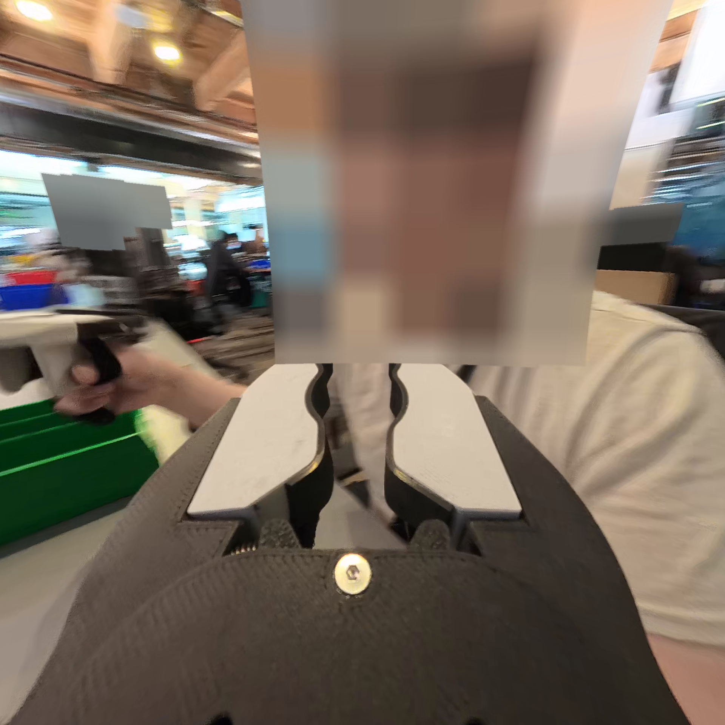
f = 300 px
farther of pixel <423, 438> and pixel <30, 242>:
pixel <30, 242>
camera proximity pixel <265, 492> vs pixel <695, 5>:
pixel <265, 492>
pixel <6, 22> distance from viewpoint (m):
3.38
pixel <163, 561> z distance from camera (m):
0.06
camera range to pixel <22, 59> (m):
3.65
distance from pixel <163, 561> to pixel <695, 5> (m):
5.23
